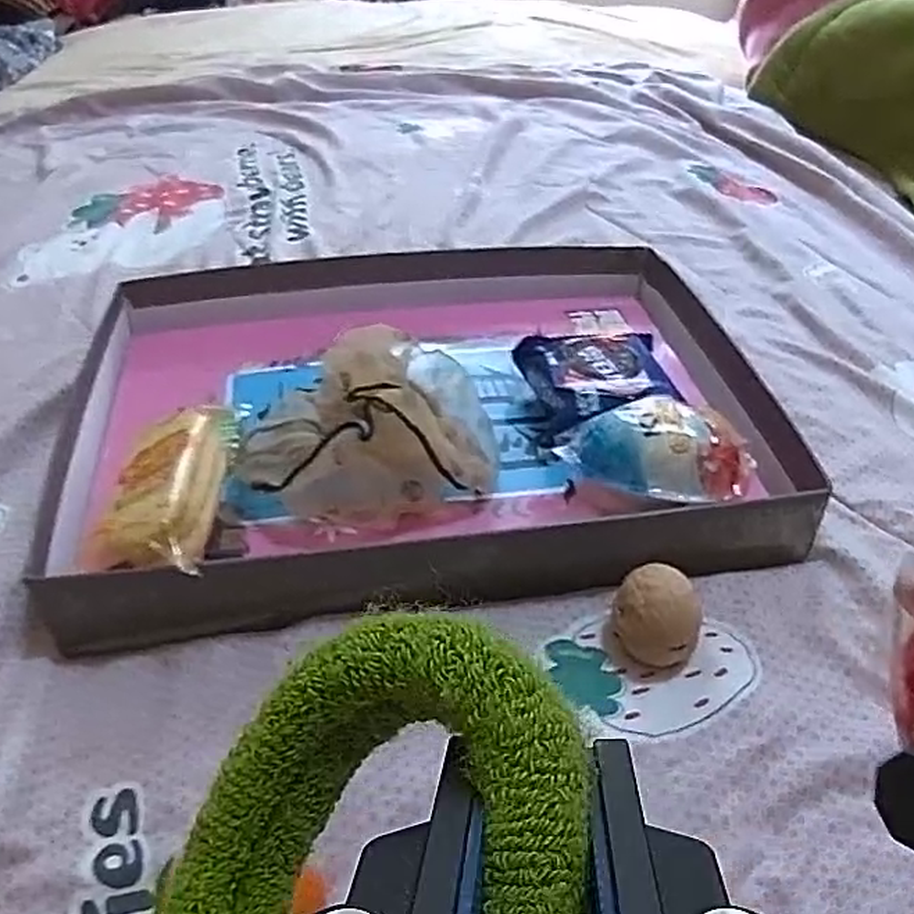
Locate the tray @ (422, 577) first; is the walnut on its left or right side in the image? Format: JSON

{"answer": "right"}

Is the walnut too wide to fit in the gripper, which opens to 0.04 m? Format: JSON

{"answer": false}

